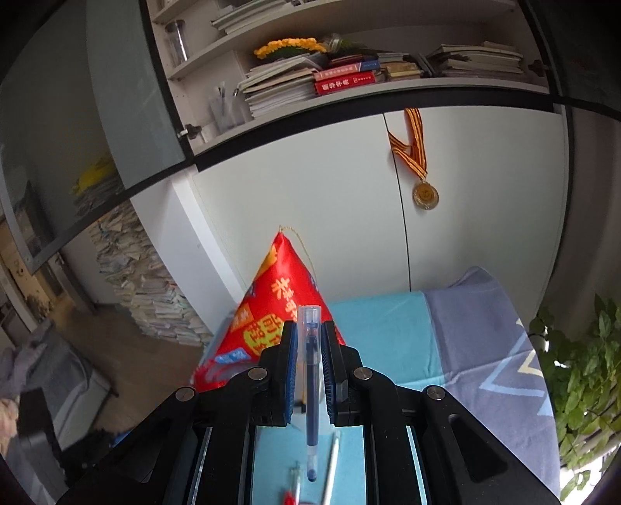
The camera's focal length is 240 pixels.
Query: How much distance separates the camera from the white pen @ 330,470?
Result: 8.0 inches
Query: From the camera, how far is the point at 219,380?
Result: 14.3 inches
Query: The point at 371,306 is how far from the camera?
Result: 16.4 inches
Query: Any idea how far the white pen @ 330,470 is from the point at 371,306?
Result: 11.2 inches
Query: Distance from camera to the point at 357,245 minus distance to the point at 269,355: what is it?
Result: 20.3 inches
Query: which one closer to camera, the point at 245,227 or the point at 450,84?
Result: the point at 450,84
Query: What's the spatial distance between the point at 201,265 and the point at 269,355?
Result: 26.6 inches
